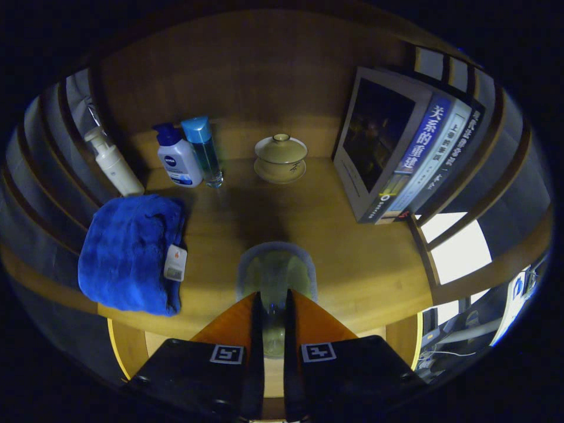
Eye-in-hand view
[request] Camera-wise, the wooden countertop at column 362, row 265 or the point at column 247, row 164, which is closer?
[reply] the wooden countertop at column 362, row 265
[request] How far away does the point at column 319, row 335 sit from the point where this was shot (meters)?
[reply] 0.076 meters
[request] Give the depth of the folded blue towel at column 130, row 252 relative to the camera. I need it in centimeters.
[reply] 16.9 centimeters
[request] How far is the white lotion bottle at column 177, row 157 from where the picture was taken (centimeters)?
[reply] 25.2 centimeters
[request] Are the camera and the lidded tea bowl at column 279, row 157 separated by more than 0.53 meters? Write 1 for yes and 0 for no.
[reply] 0
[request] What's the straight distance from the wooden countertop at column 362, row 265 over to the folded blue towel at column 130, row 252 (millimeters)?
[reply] 303 millimeters
